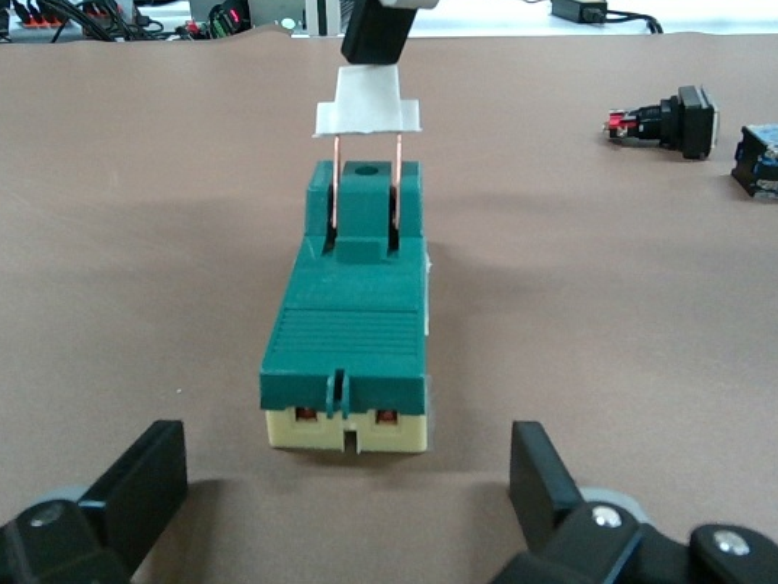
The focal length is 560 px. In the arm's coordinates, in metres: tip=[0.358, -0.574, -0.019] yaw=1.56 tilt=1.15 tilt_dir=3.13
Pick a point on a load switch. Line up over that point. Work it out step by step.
Load switch: pixel (345, 323)
Going straight down, the gripper lands at: (347, 454)
Error right in the image ≈ 0.001 m
Error up in the image ≈ 0.015 m
Image right, in the arm's axes = (cos(yaw), sin(yaw)) = (cos(1.56), sin(1.56)) = (0.011, 1.000)
Image up, in the arm's axes = (-sin(yaw), cos(yaw)) = (-1.000, 0.011)
Move = error right × image right + error up × image up = 0.001 × (0.011, 1.000) + 0.015 × (-1.000, 0.011) = (-0.015, 0.001) m
New position = tip + move = (0.358, -0.574) + (-0.015, 0.001) = (0.343, -0.573) m
Length of the move = √((-0.015)² + 0.001²) = 0.015 m
Lined up already (within 0.02 m)? 0.015 < 0.02, so yes
